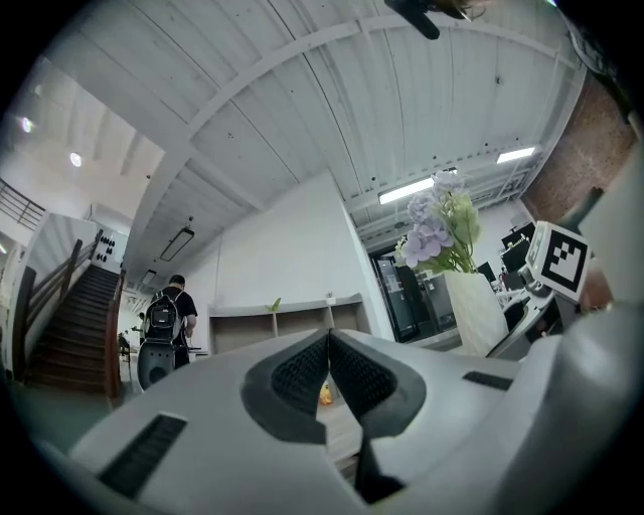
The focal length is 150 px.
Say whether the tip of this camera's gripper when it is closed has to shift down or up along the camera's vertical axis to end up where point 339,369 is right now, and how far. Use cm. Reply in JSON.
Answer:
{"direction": "down", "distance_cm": 2.5}

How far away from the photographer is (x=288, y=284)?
1377 mm

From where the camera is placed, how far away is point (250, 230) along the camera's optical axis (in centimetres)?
193.3

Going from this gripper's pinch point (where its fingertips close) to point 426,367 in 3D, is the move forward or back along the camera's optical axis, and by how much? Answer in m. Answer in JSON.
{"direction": "back", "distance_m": 0.058}

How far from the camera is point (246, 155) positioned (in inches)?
54.11

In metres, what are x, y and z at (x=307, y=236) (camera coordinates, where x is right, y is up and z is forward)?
(-0.162, 0.190, 1.479)

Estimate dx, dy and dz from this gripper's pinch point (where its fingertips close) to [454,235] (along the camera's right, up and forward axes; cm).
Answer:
(15.9, 7.9, 4.9)

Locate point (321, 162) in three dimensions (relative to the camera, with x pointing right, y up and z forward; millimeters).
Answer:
(-29, 1131, 1659)

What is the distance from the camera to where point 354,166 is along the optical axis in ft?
5.82

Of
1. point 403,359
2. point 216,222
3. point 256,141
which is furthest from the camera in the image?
point 216,222

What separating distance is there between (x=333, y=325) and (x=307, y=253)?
763 millimetres

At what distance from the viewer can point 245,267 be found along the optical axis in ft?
5.65

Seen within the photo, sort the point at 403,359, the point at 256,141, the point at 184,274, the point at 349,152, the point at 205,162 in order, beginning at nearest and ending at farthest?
1. the point at 403,359
2. the point at 205,162
3. the point at 256,141
4. the point at 349,152
5. the point at 184,274

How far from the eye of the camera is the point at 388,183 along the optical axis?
2.10m

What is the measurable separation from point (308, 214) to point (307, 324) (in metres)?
1.11

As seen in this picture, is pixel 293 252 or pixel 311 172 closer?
pixel 293 252

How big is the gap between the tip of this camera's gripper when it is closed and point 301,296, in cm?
121.8

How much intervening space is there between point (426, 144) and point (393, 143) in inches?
20.03

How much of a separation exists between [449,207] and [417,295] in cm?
363.0

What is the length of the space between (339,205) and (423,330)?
126.66 inches

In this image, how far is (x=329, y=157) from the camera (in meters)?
1.62

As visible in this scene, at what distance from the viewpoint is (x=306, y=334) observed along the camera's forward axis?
0.322 ft

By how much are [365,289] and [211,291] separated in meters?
2.11

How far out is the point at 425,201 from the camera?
0.17 metres

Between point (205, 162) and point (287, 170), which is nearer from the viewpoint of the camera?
point (205, 162)

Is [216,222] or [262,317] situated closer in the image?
[262,317]

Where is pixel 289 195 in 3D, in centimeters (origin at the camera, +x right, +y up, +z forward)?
(-44.2, 77.6, 184.0)
